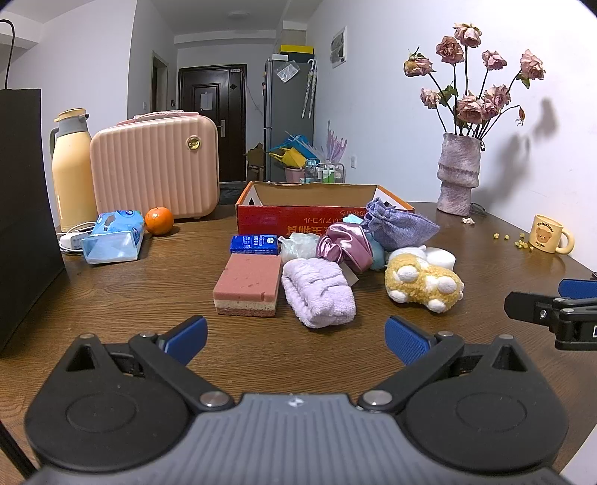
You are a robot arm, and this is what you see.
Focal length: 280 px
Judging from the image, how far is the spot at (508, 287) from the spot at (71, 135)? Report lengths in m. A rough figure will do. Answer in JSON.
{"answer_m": 0.94}
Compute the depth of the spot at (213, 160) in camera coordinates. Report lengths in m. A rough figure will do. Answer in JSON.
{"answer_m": 0.56}
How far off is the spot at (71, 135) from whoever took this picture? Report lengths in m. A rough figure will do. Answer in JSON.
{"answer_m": 0.46}
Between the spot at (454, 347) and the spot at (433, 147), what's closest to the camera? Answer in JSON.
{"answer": "spot at (454, 347)"}
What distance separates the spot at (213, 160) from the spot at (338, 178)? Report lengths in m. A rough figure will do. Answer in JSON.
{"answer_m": 1.72}
